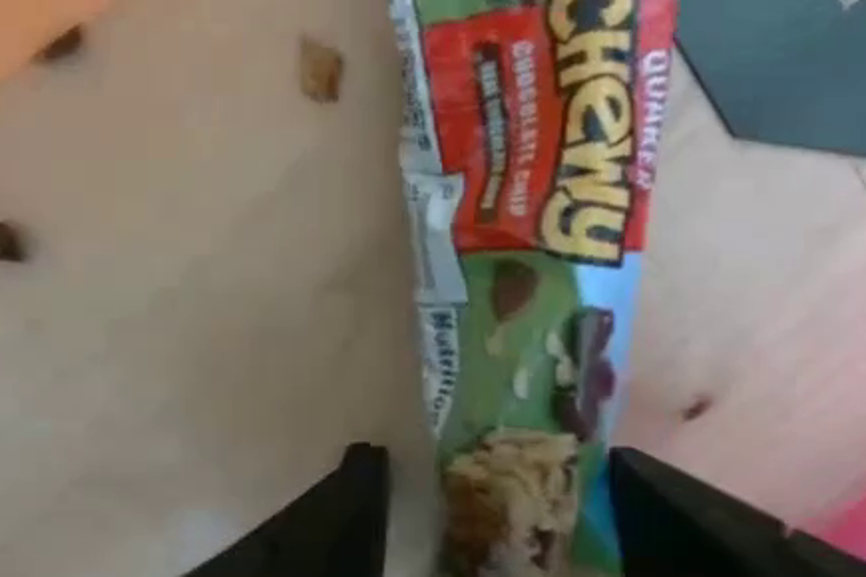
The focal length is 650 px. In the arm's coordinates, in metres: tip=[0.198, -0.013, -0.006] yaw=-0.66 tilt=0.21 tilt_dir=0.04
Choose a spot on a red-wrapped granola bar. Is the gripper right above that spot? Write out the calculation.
Red-wrapped granola bar: at (534, 299)
Going straight down, the gripper lands at: (498, 471)
Error right in the image ≈ 0.000 m
Error up in the image ≈ 0.031 m
Image right, in the arm's axes = (cos(yaw), sin(yaw)) = (cos(-0.66), sin(-0.66)) = (0.790, -0.613)
Image up, in the arm's axes = (-sin(yaw), cos(yaw)) = (0.613, 0.790)
Move = error right × image right + error up × image up = 0.000 × (0.790, -0.613) + 0.031 × (0.613, 0.790) = (0.019, 0.024) m
Goal = tip + move = (0.198, -0.013) + (0.019, 0.024) = (0.217, 0.011) m
Length of the move = √(0.019² + 0.024²) = 0.031 m
Lined up (within 0.02 m)? 0.031 ≥ 0.02, so no
